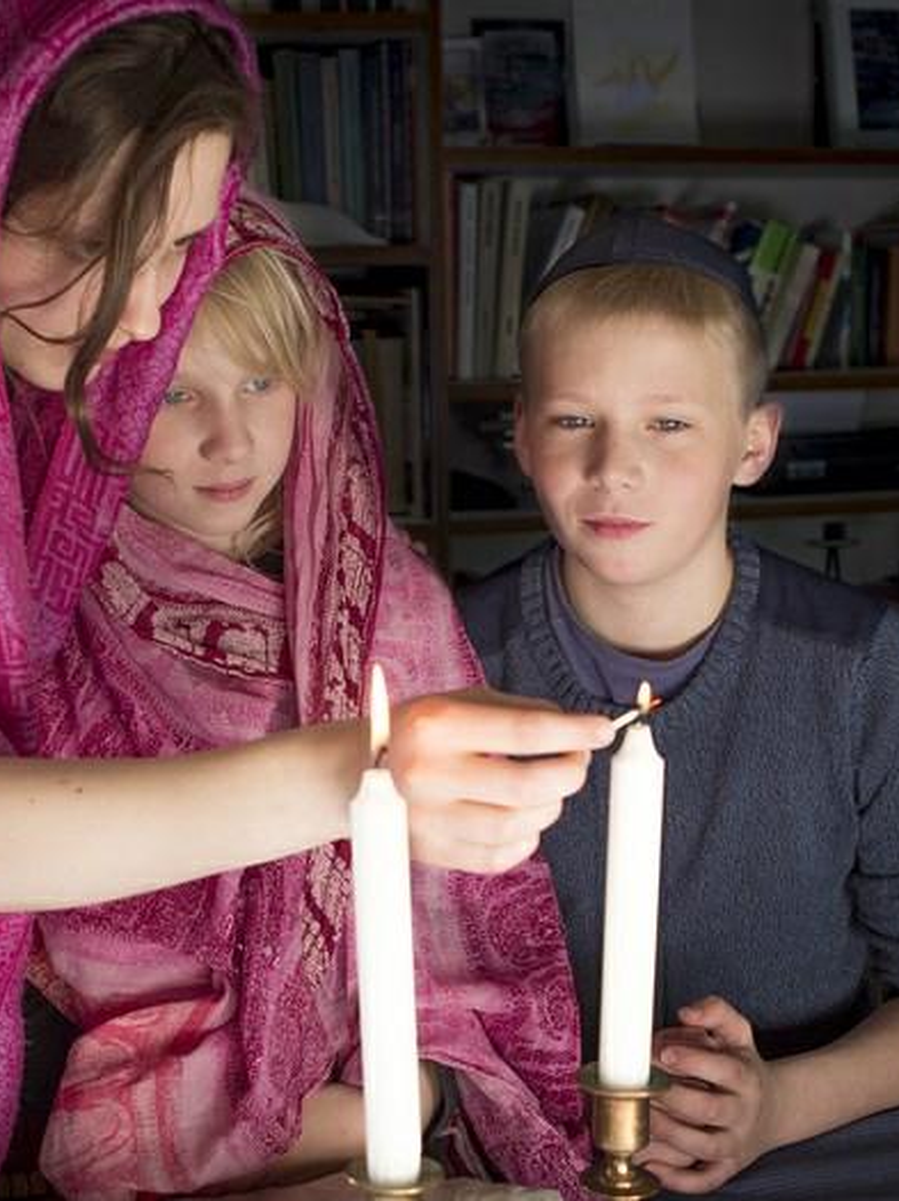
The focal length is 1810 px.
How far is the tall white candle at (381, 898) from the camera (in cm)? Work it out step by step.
Opposite edges: (371, 671), (394, 1196)
Physical size ≈ 18.3 cm
Size in pixels = √((394 - 371)² + (1196 - 671)²) = 526 px
Distance = focal length × physical size / size in pixels = 1810 × 18.3 / 526 = 63.0 cm
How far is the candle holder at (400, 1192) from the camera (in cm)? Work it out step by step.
Opposite edges: (350, 1186), (444, 1175)
Physical size ≈ 3.4 cm
Size in pixels = √((444 - 350)² + (1186 - 1175)²) = 95 px
Distance = focal length × physical size / size in pixels = 1810 × 3.4 / 95 = 64.8 cm
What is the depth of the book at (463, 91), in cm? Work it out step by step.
Opposite edges: (461, 36), (465, 145)
Physical size ≈ 18.4 cm
Size in pixels = √((465 - 461)² + (145 - 36)²) = 109 px
Distance = focal length × physical size / size in pixels = 1810 × 18.4 / 109 = 305.5 cm
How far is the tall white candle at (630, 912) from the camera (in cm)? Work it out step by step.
Opposite edges: (640, 686), (622, 1090)
Physical size ≈ 15.1 cm
Size in pixels = √((640 - 622)² + (1090 - 686)²) = 404 px
Distance = focal length × physical size / size in pixels = 1810 × 15.1 / 404 = 67.7 cm
